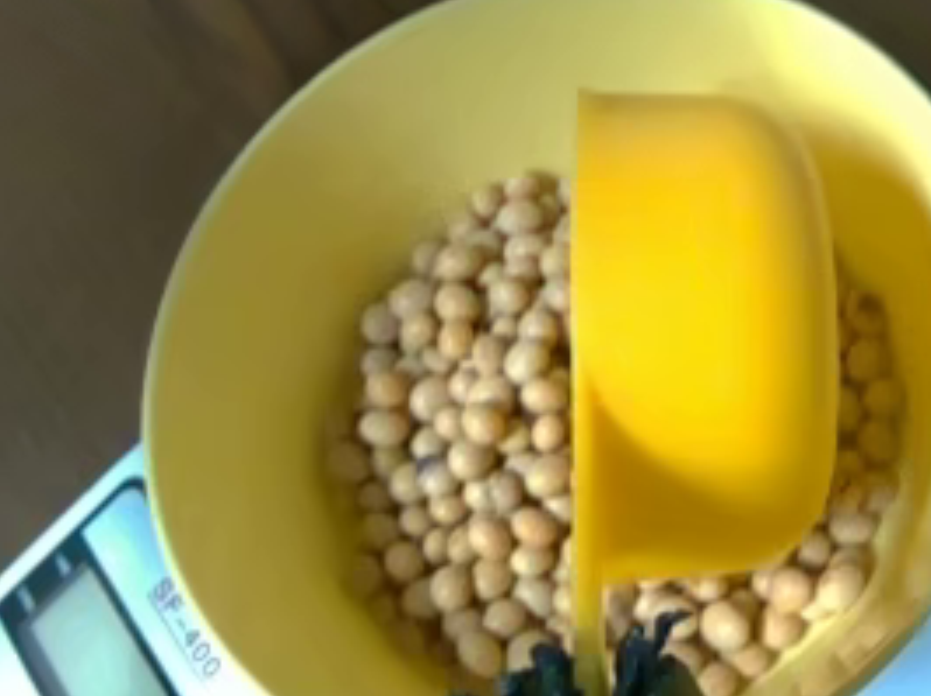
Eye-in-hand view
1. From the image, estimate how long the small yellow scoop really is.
approx. 5.3 cm
